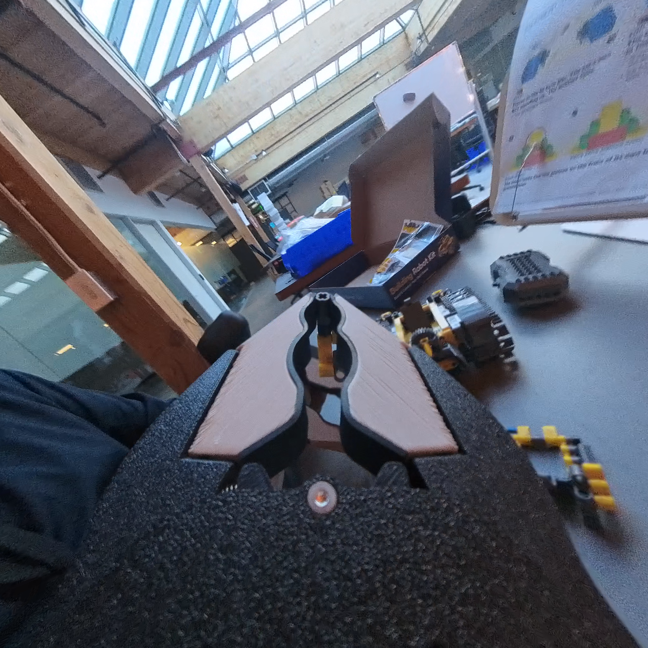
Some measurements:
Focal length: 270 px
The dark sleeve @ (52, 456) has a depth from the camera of 27.7 centimeters.
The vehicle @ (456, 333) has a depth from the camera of 28.3 centimeters.
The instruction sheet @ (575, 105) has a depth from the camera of 31.7 centimeters.
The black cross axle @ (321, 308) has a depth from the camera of 13.1 centimeters.
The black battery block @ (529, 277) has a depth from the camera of 31.7 centimeters.
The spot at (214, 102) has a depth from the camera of 438.9 centimeters.
